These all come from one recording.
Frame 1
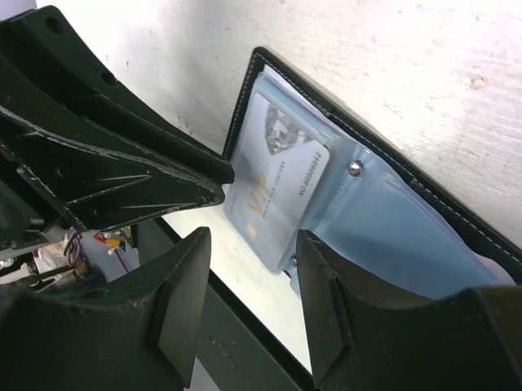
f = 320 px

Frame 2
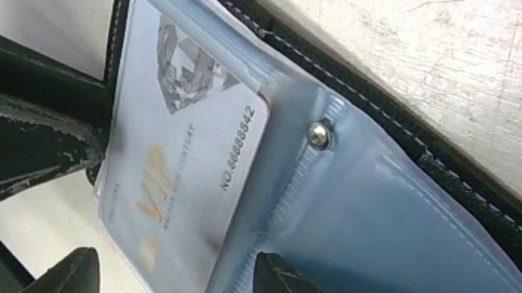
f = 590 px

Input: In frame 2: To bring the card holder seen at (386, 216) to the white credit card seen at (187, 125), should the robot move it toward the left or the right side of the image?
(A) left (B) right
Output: A
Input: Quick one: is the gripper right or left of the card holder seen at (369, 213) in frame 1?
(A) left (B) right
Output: A
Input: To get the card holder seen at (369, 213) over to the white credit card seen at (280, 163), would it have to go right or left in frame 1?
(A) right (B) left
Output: B
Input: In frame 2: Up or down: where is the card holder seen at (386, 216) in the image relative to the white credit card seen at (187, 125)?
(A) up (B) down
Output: B
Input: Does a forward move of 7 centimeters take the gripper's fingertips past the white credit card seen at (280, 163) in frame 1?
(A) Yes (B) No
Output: A
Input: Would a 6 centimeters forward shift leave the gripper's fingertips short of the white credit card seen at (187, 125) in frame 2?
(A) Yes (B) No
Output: B
